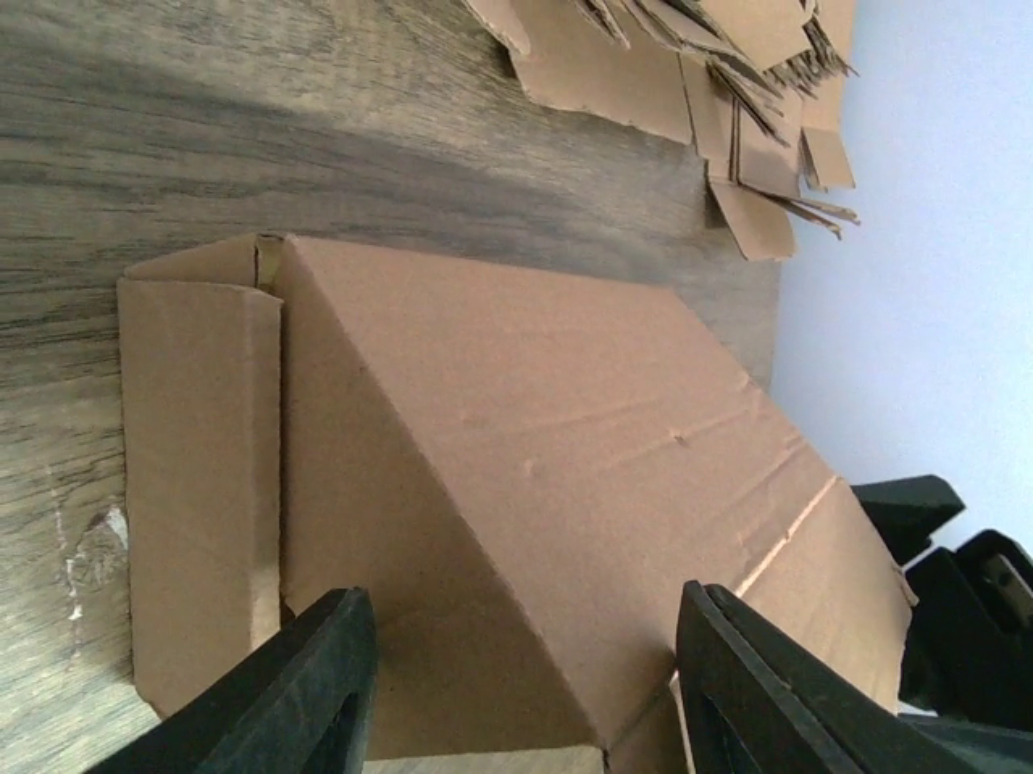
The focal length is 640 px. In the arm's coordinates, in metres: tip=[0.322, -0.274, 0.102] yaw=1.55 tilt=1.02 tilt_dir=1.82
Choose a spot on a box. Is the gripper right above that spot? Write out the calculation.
Box: at (510, 450)
Going straight down, the gripper lands at: (527, 622)
Gap right in the image ≈ 0.011 m (as if seen from straight overhead; perspective puts the point's pixel left of the landing spot)
Gap up in the image ≈ 0.023 m
Image right, in the arm's axes = (cos(yaw), sin(yaw)) = (cos(1.55), sin(1.55)) = (0.021, 1.000)
Image up, in the arm's axes = (-sin(yaw), cos(yaw)) = (-1.000, 0.021)
Move = gap right × image right + gap up × image up = 0.011 × (0.021, 1.000) + 0.023 × (-1.000, 0.021) = (-0.023, 0.011) m
Goal = tip + move = (0.322, -0.274) + (-0.023, 0.011) = (0.299, -0.263) m
Length of the move = √((-0.023)² + 0.011²) = 0.025 m
Lined up (within 0.02 m)? 0.025 ≥ 0.02, so no
